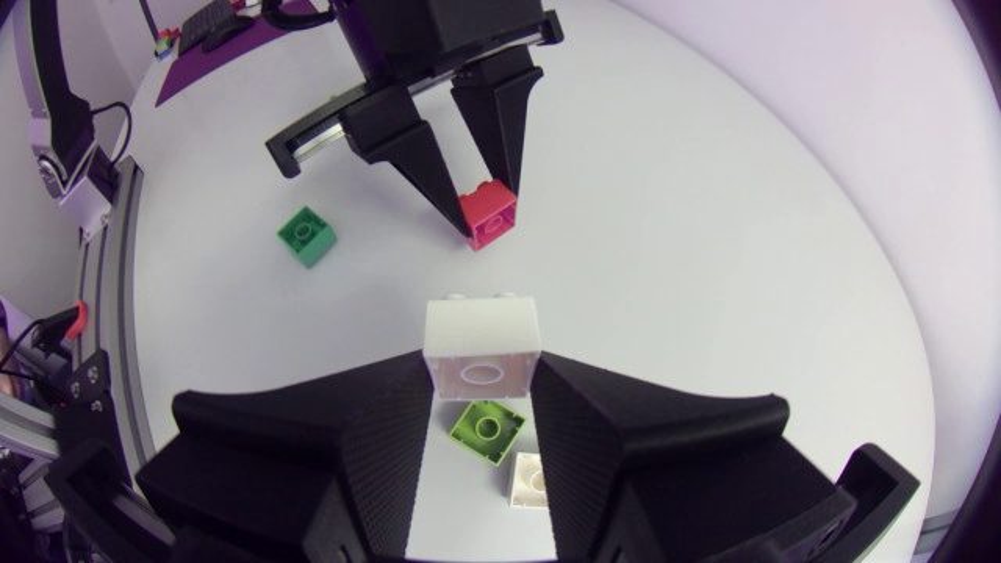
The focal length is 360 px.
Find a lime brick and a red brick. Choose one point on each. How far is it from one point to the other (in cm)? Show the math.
Lime brick: at (488, 430), depth ≈ 17.9 cm
Red brick: at (488, 211), depth ≈ 19.5 cm
Difference in the image plane ≈ 12.0 cm
Depth difference = 19.5 - 17.9 = 1.6 cm
Straight-line distance = √(difference in the image plane² + depth difference²) = √(12.0² + 1.6²) = 12.1 cm
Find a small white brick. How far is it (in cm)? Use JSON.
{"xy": [529, 479], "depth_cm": 16.3}
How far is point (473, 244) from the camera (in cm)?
21.4
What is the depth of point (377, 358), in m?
0.21
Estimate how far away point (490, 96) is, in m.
0.16
